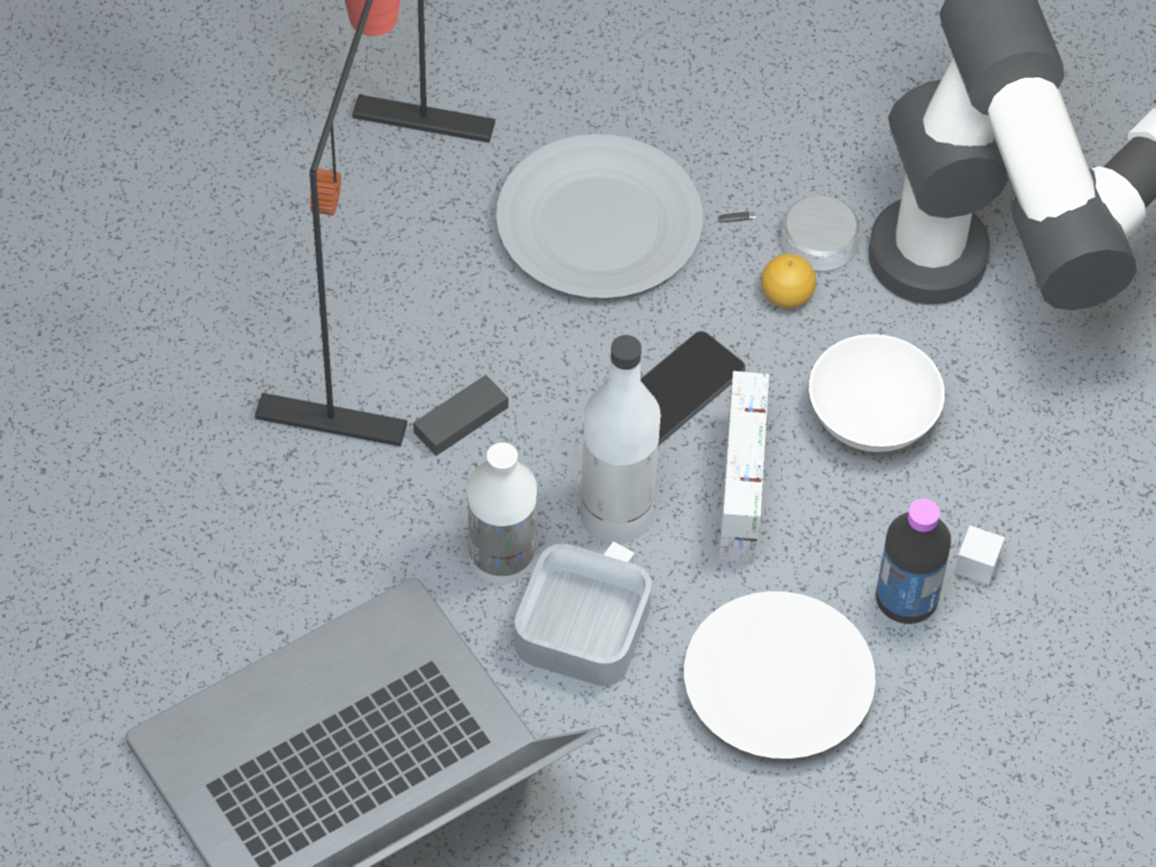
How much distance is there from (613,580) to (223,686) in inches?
16.31

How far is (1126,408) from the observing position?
348.3cm

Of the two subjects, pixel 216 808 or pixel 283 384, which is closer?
pixel 216 808

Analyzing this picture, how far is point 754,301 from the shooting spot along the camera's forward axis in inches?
139.87

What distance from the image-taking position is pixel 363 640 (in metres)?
3.289

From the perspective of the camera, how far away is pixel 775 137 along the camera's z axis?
3682 mm

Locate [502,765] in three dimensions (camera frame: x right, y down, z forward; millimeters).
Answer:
(-73, 322, 3139)

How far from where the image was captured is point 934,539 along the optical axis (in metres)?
3.225

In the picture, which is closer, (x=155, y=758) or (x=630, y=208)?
(x=155, y=758)

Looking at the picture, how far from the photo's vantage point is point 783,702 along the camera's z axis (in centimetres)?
326.8

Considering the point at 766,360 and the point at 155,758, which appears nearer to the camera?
the point at 155,758

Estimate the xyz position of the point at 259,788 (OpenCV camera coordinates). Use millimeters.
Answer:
(-314, 350, 3192)

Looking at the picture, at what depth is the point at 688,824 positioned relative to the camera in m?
3.195

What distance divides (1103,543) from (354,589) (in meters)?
0.784

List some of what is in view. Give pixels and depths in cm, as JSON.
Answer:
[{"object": "can", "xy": [821, 231], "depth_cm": 356.4}, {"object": "bowl", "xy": [876, 392], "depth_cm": 348.3}]

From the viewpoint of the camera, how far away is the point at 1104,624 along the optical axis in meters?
3.332

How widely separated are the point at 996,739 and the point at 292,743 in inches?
27.80

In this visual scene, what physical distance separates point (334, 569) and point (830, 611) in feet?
1.685
